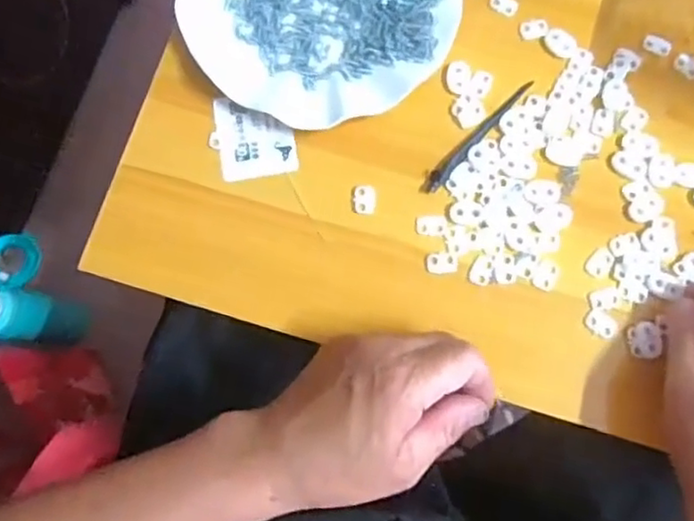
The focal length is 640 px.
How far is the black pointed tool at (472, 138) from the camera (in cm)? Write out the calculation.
Edges: (527, 82), (427, 193)
Physical size across the line of sight ≈ 10.0 cm
Size in pixels = √((527 - 427)² + (193 - 82)²) = 149 px
Distance from the camera = focal length × physical size / size in pixels = 640 × 10.0 / 149 = 43.0 cm
